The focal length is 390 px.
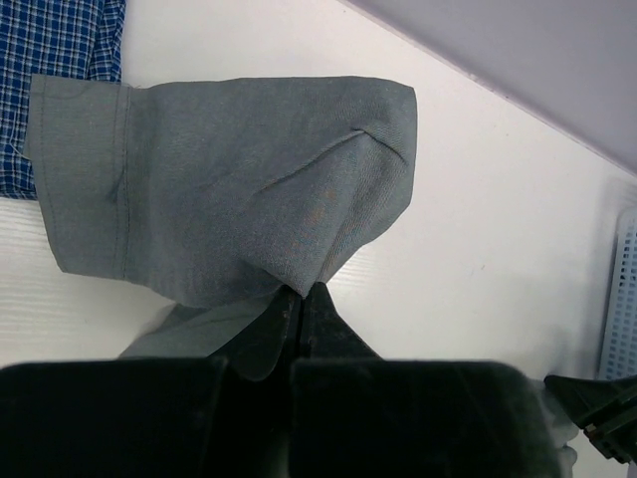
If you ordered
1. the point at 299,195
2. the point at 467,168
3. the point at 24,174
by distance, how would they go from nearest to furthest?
the point at 299,195
the point at 24,174
the point at 467,168

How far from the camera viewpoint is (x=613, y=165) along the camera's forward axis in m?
0.57

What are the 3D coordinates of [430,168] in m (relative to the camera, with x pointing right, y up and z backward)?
(0.109, 0.075, -0.387)

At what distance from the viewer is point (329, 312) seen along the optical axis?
0.11 meters

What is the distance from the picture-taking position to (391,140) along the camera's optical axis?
0.17m

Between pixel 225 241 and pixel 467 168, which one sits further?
pixel 467 168

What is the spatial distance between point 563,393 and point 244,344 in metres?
0.53

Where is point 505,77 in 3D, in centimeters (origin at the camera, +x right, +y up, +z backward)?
(19.5, 17.8, -40.9)

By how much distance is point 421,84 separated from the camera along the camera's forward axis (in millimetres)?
374

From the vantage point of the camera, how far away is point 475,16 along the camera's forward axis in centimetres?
32.4

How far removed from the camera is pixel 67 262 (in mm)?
222

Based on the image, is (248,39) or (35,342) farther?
(248,39)

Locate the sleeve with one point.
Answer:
(230, 190)

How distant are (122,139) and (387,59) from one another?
247 mm

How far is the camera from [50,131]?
0.675 ft

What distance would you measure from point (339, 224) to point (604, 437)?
0.45m

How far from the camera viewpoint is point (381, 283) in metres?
0.37

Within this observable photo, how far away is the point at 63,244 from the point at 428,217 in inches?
12.10
